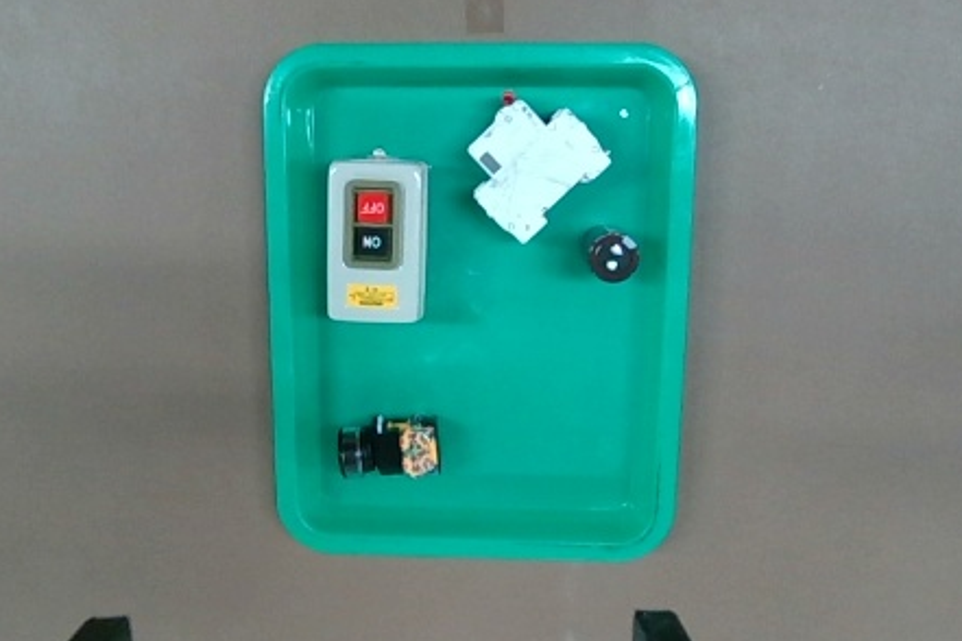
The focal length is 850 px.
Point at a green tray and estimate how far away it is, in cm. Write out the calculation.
Position in the image: (481, 498)
Opposite edges: (472, 557), (481, 44)
Size in pixels = sqrt((481 - 472)^2 + (557 - 44)^2) = 513 px
True size: about 33.2 cm
Distance from the camera = focal length * true size / size in pixels = 850 * 33.2 / 513 = 55.0 cm
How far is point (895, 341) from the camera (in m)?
0.550
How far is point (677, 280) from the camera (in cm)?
52.3
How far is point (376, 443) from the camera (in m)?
0.559
